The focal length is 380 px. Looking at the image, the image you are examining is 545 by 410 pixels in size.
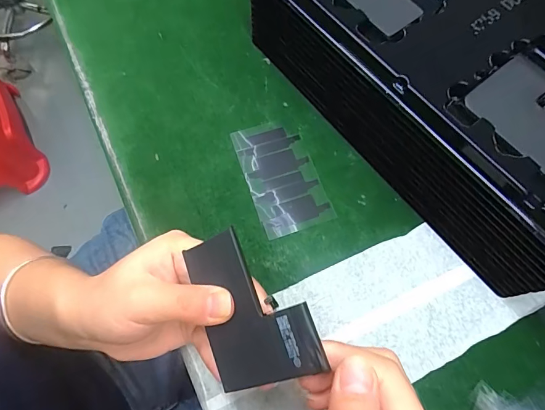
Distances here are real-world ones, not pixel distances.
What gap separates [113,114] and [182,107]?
58 millimetres

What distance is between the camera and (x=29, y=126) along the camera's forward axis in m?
1.232

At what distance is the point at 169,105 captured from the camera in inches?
12.44

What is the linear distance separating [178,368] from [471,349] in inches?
14.19

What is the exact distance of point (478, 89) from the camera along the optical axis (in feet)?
0.767

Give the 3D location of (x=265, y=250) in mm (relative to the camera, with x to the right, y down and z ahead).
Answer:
(-5, 33, 279)

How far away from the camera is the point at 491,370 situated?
255 millimetres

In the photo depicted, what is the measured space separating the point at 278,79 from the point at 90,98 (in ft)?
0.526

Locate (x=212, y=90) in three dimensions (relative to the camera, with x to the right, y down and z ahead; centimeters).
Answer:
(-5.2, -9.9, 32.6)

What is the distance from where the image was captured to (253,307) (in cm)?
18.8

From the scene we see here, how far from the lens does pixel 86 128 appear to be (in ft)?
4.711

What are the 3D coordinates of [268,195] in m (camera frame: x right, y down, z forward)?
(-0.003, -0.007, 0.294)

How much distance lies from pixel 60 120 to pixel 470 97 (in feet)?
4.887

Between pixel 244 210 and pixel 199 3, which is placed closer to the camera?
pixel 244 210

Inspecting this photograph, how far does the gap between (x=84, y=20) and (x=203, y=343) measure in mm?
315

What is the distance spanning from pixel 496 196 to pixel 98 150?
152.1cm

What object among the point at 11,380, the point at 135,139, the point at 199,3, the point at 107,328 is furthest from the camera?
the point at 199,3

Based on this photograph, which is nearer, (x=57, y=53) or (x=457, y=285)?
(x=457, y=285)

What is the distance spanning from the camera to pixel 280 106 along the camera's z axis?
0.322 meters

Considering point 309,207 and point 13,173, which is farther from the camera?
point 13,173

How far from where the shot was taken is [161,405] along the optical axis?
443 millimetres

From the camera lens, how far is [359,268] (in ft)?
0.909

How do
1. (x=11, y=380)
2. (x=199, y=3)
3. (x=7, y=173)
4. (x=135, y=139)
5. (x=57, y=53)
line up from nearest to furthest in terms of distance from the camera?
(x=11, y=380) → (x=135, y=139) → (x=199, y=3) → (x=7, y=173) → (x=57, y=53)
